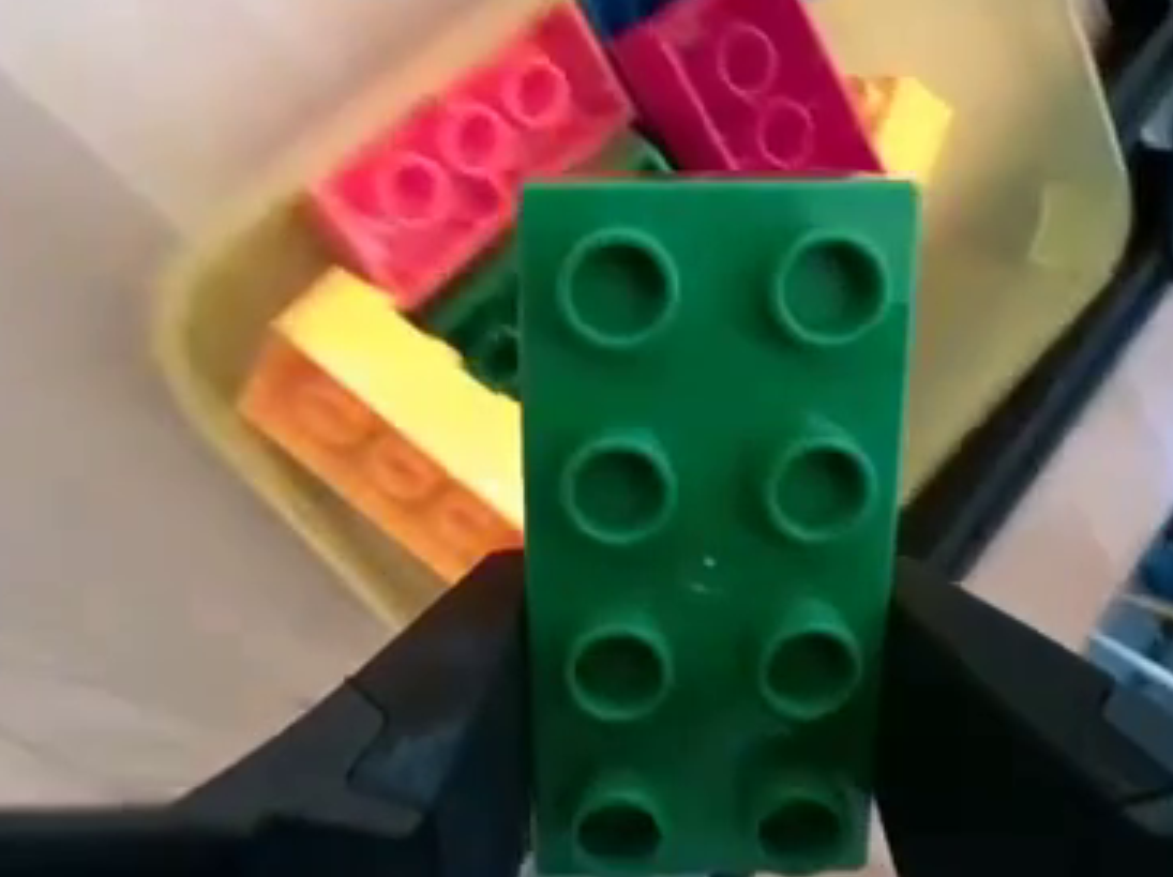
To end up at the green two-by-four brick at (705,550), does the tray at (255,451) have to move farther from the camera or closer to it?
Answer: Closer
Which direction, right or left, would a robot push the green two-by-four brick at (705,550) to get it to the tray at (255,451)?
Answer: Left
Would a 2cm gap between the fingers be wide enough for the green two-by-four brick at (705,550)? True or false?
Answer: False
